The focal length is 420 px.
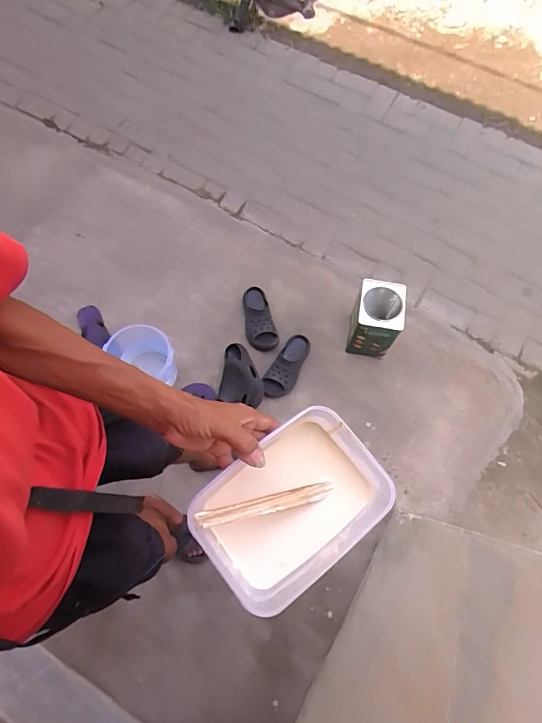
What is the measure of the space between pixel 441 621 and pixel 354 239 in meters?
1.436

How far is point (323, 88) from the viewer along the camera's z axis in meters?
2.086

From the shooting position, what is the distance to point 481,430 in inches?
57.80

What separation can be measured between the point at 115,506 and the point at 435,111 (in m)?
2.219

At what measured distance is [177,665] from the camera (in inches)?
48.25

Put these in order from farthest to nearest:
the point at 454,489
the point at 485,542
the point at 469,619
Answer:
the point at 454,489
the point at 485,542
the point at 469,619

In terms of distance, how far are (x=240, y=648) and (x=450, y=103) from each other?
7.928 ft

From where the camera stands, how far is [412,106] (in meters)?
2.025

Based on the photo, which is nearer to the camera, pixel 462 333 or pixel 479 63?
pixel 462 333

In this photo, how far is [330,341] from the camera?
5.080 ft

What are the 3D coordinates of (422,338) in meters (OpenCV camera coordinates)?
(0.582, -0.090, 1.598)

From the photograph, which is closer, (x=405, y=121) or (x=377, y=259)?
(x=377, y=259)

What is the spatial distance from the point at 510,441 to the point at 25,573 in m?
1.538

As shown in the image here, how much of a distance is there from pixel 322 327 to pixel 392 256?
1.572ft

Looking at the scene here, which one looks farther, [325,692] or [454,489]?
[454,489]

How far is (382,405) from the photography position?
147.5 cm

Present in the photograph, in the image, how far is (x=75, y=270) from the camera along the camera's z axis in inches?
66.15

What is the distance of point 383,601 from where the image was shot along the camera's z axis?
1029 millimetres

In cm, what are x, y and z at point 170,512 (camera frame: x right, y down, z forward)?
(-30.0, 45.2, 124.5)

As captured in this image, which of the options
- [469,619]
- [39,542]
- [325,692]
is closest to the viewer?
[39,542]

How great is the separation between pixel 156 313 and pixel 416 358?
100.5cm

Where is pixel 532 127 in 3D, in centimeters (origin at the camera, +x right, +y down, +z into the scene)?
(125.3, -111.9, 198.9)

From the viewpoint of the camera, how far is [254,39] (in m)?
2.182
